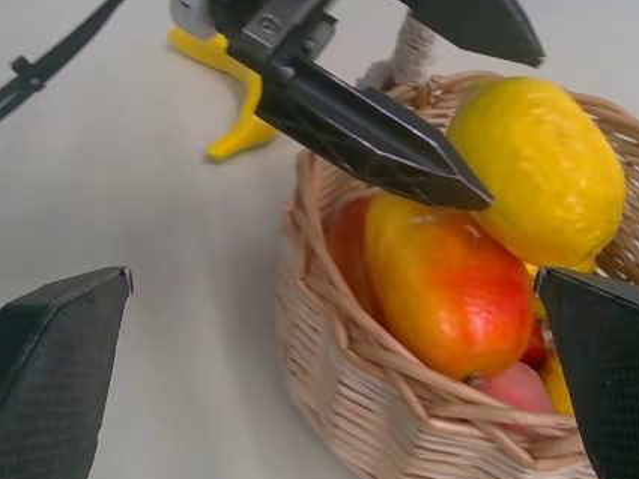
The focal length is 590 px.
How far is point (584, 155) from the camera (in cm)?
18.6
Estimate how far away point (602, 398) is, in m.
0.082
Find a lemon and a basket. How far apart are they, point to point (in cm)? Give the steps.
Lemon: pixel (554, 173), depth ≈ 18.5 cm
Basket: pixel (420, 433), depth ≈ 19.5 cm
Offset across the image ≈ 9.4 cm
Depth offset = 19.5 - 18.5 = 1.0 cm
Straight-line distance = √(offset across the image² + depth offset²) = √(9.4² + 1.0²) = 9.5 cm
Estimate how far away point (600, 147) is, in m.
0.191
